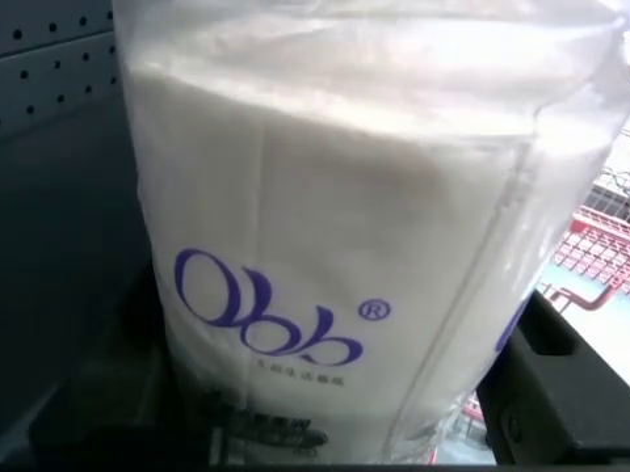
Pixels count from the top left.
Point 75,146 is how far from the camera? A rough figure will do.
281 mm
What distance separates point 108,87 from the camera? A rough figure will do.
319 mm
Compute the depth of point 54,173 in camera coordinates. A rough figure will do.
259 mm
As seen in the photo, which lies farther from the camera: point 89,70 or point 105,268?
Point 89,70
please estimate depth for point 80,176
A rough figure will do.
265 mm
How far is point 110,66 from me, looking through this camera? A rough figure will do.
317 mm
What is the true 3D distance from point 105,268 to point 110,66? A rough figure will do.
178 mm
